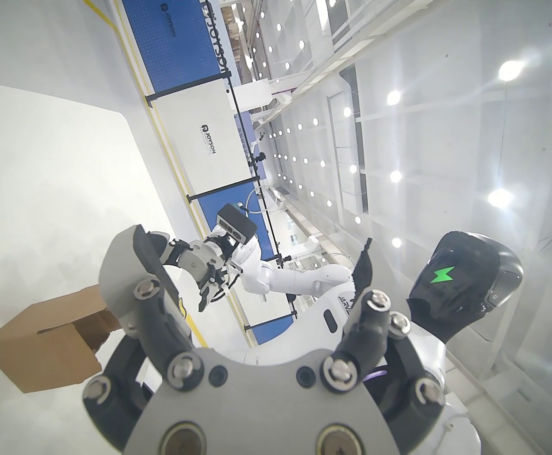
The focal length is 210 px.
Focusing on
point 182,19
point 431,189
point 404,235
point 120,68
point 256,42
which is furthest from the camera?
point 256,42

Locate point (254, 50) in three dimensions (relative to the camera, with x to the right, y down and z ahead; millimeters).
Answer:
(-288, -5743, 6281)

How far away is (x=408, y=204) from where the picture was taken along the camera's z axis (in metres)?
4.538

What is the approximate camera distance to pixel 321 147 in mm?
6598

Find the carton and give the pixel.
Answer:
(52, 345)

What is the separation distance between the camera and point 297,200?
7810mm

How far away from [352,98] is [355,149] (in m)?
1.231

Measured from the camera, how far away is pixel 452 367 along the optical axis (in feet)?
11.872

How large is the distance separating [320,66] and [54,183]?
20.290 ft

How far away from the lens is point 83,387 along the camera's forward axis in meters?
0.290

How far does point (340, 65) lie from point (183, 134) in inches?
178.48

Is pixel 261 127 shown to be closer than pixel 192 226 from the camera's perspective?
No

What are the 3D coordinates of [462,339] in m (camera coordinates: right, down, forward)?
(3.774, 2.060, 3.619)

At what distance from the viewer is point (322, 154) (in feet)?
21.892

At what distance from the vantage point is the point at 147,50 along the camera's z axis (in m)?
2.456

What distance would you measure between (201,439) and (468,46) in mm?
4912

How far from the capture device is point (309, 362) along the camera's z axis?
0.060 metres

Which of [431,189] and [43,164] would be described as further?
[431,189]
